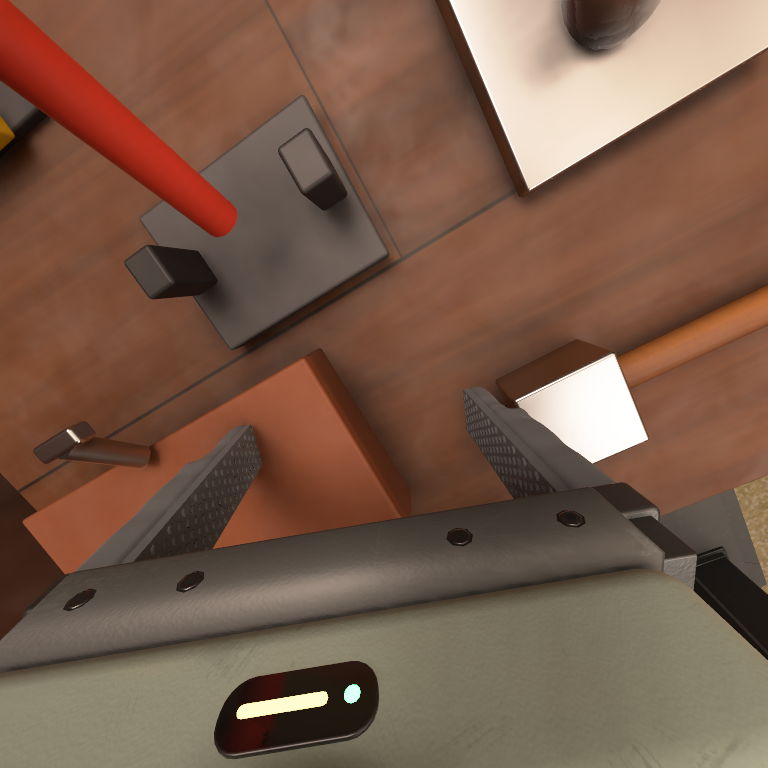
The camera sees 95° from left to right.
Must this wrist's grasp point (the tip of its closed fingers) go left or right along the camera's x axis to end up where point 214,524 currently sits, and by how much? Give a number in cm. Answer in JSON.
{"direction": "left", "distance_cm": 5.1}

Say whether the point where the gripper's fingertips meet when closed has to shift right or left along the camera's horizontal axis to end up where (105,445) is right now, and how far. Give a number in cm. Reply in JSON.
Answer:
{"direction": "left", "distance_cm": 12.0}

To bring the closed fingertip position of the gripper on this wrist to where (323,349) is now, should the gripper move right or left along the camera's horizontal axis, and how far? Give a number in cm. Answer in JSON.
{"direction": "left", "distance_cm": 2.6}

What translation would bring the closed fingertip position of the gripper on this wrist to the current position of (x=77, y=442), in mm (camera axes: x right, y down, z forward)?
(-121, 2, -33)

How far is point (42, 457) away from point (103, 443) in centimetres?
2.1

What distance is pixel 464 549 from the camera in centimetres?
6.1

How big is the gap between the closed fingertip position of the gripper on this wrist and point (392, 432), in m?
0.06

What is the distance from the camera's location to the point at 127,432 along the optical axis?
0.816ft

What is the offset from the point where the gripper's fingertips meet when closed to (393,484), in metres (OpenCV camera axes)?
(0.018, 0.040, 0.035)

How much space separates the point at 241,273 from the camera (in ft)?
0.64

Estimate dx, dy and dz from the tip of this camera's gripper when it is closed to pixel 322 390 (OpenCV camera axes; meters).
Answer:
(-0.019, -0.020, -0.009)

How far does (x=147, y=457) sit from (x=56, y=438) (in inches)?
1.58

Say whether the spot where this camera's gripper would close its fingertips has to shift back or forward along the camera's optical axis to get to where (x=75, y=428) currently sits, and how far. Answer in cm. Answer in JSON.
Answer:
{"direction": "back", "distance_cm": 3.2}

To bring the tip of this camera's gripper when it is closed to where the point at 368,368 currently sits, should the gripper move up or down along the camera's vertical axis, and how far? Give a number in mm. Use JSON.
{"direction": "up", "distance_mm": 33}

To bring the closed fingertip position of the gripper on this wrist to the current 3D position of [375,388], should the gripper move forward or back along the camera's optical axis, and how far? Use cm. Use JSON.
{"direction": "forward", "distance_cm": 4.5}

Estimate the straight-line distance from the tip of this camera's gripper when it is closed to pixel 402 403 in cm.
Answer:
5.4

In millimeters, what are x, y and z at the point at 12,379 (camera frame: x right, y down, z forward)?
(-257, -3, 242)

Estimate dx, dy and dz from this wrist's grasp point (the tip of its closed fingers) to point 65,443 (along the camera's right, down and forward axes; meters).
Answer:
(-0.126, 0.003, -0.033)

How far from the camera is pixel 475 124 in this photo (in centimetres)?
18.3
